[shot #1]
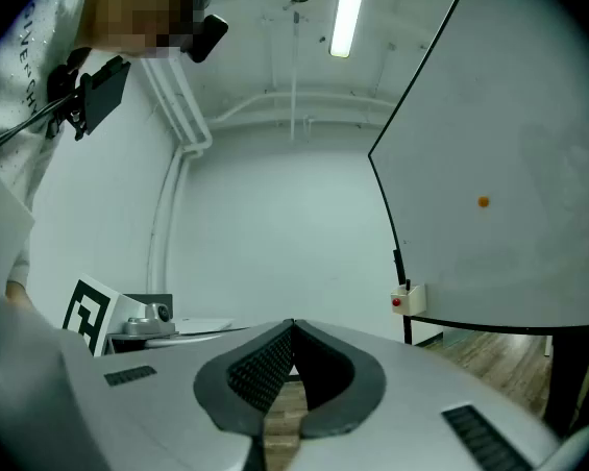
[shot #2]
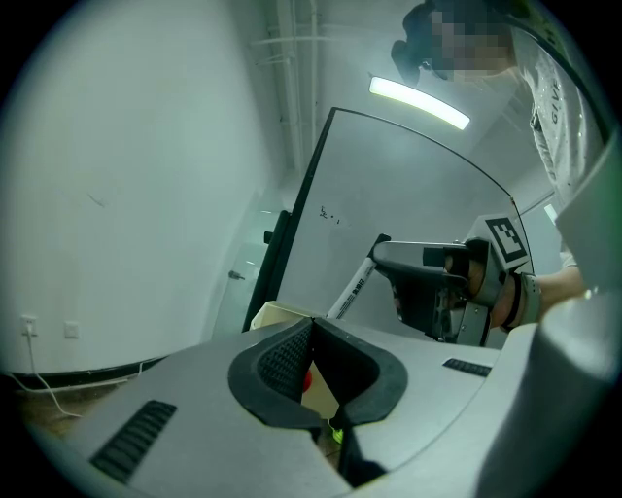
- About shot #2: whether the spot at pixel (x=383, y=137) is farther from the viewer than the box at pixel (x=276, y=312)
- yes
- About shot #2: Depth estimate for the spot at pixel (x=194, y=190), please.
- about 3.6 feet
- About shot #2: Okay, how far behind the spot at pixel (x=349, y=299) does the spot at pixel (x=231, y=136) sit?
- about 3.7 feet
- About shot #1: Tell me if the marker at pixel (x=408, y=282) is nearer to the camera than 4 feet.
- yes
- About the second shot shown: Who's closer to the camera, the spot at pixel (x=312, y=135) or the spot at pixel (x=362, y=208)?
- the spot at pixel (x=362, y=208)
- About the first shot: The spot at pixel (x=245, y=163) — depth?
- about 7.4 feet
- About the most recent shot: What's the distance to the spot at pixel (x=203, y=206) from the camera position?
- about 4.1 feet
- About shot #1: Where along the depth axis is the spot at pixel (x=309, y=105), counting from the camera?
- about 7.4 feet
